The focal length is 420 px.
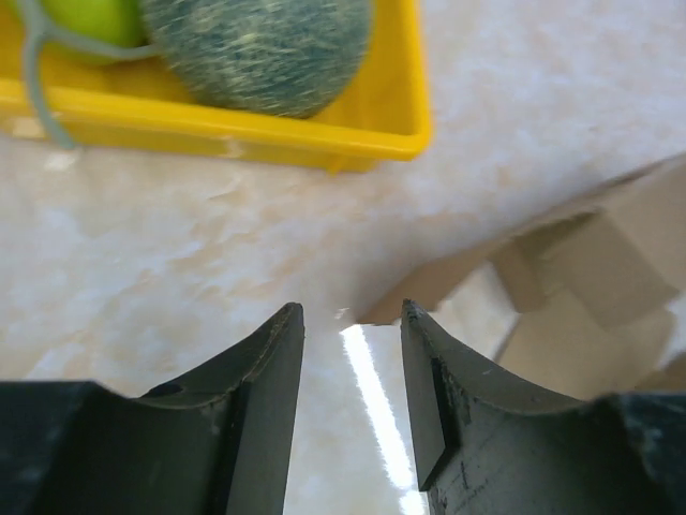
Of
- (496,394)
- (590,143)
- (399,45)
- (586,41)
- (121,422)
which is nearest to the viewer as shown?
(121,422)

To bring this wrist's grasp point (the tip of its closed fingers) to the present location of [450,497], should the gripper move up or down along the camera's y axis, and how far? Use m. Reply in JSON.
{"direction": "down", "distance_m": 0.025}

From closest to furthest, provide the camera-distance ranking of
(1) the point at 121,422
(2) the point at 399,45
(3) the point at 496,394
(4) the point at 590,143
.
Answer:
(1) the point at 121,422
(3) the point at 496,394
(2) the point at 399,45
(4) the point at 590,143

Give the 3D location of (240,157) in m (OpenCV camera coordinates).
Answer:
(-0.068, -0.063, 0.262)

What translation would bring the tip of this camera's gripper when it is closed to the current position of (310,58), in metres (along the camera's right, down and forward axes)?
(-0.019, -0.111, 0.042)

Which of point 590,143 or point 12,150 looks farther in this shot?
point 590,143

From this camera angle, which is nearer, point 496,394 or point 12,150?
point 496,394

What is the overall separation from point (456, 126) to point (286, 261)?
7.19 inches

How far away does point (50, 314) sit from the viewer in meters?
0.213

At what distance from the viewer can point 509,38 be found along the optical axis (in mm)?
388

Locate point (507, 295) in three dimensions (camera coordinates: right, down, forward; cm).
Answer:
(12.0, 2.8, 31.4)

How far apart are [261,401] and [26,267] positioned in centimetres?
20.2

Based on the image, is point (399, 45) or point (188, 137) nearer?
point (188, 137)

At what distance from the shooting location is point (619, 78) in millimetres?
432

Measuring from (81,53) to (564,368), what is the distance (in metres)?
0.371

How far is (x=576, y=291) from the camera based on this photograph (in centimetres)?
23.8

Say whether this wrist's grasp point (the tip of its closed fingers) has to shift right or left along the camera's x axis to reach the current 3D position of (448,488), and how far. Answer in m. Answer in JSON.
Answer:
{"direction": "right", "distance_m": 0.017}

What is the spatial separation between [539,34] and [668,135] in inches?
7.04

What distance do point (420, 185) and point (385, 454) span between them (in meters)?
0.186

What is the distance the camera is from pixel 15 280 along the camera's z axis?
0.694 feet

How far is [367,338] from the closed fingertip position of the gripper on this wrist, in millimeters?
124

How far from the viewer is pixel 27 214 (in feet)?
0.722

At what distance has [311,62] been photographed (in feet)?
0.636

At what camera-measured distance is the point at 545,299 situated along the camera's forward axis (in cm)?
30.3

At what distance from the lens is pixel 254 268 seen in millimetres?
255

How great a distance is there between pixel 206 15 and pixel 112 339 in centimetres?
16.6

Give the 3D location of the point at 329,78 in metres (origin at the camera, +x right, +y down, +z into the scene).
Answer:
(-0.009, -0.089, 0.208)
